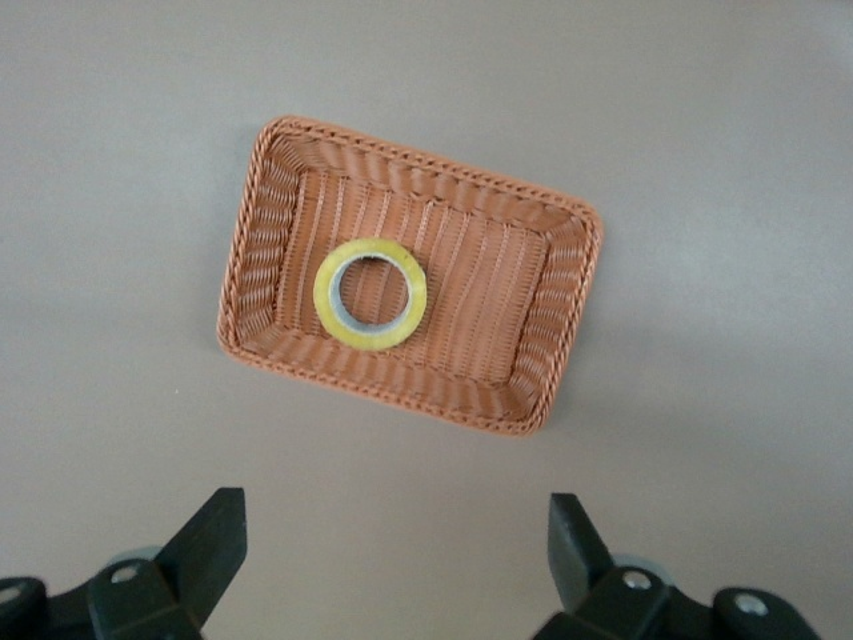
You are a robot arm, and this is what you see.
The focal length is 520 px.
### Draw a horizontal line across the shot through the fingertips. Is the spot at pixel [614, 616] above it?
No.

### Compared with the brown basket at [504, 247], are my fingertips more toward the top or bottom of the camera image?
The fingertips are closer to the bottom edge than the brown basket at [504, 247].

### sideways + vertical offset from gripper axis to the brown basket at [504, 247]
In the end effector's frame, pointing the fingers straight at the brown basket at [504, 247] calls for a shift of 88 millimetres right and 111 millimetres up.

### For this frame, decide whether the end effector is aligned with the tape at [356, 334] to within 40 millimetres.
no

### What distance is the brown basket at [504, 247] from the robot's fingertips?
The distance separating the brown basket at [504, 247] from the fingertips is 425 millimetres.

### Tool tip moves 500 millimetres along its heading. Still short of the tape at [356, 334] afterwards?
no

